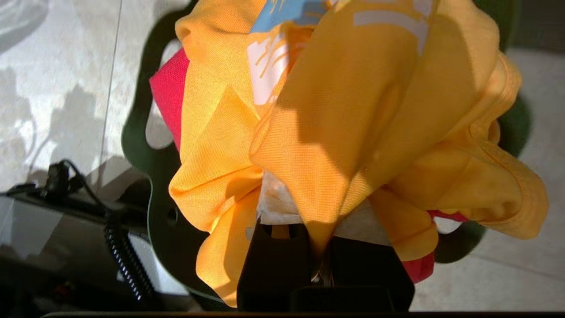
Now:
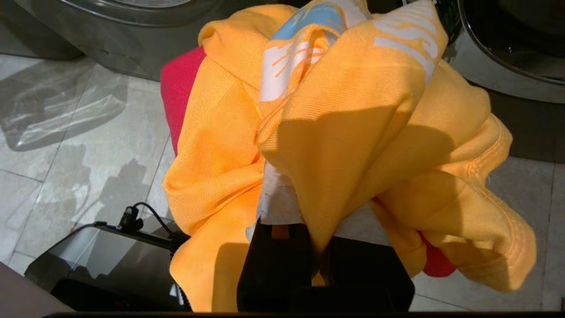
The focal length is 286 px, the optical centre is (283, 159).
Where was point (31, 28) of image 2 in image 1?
out of view
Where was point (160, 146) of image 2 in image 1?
[106, 66]
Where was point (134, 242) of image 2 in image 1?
[60, 215]
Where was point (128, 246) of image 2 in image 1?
[55, 221]
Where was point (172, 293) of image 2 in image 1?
[119, 278]
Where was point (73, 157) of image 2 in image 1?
[3, 85]
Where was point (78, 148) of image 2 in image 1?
[5, 73]
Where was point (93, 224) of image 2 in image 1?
[4, 193]
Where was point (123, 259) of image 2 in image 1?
[53, 236]
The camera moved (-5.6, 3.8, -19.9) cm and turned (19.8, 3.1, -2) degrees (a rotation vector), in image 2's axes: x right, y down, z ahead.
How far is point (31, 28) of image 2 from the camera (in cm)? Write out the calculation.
Match in image 1: out of view, so can't triangulate
Depth by eye ≈ 76.9 cm
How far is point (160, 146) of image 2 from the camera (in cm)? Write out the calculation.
Match in image 1: (106, 66)
Lens distortion: small
Corrected for the turn = (106, 66) rotated by (-19.8, -3.1, 2) degrees = (96, 160)
Parallax in x = 96 − 160 = -64 px
Pixels from centre = 96 − 283 = -187 px
Depth = (focal length × move right − pixels from centre × move ahead) ÷ parallax = (286 × (-5.6) − (-187) × (-19.9)) ÷ (-64) = (-1601.6 − 3721.3) ÷ (-64) = -5322.9 ÷ (-64) = 83.2 cm
